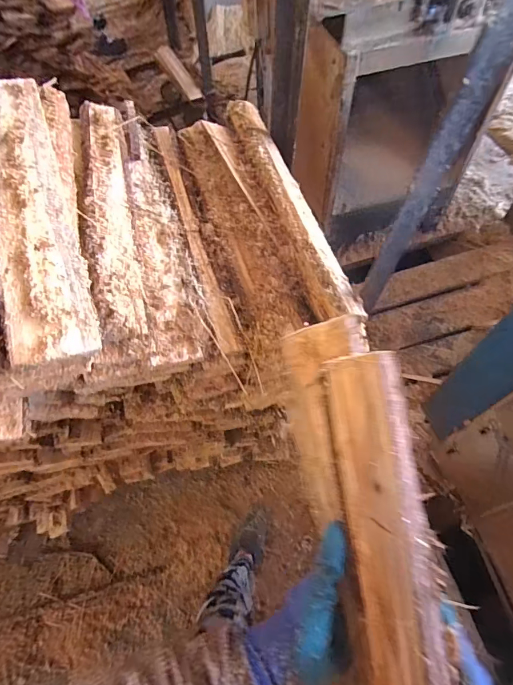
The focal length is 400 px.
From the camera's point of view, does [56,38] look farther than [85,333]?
Yes

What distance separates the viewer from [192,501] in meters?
1.259

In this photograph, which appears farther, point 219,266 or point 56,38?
point 56,38

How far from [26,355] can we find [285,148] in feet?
1.970

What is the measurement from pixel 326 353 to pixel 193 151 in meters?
0.538

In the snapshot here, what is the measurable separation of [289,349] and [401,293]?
1197 mm

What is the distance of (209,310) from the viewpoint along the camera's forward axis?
597 millimetres

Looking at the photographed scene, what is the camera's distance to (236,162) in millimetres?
706

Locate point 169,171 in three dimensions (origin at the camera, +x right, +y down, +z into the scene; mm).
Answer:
(-156, -307, 715)

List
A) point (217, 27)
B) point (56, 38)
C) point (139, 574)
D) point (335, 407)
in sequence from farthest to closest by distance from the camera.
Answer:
point (217, 27)
point (56, 38)
point (139, 574)
point (335, 407)

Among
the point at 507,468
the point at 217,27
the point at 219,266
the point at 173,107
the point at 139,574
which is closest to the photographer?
the point at 219,266

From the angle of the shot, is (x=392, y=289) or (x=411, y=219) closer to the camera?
(x=411, y=219)

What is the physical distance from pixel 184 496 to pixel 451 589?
0.804 metres

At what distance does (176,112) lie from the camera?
199.6 cm

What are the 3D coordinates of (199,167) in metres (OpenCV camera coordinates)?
(-0.105, -0.319, 0.724)

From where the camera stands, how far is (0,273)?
0.473 m

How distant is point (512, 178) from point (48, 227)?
2.127 metres

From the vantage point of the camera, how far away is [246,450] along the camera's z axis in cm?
107.6

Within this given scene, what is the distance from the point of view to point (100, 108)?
2.333 feet

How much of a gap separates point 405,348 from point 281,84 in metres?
0.988

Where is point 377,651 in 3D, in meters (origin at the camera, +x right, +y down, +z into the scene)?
(0.100, 0.254, 0.327)

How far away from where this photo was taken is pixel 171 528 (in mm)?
1213

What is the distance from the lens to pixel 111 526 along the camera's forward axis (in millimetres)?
1265
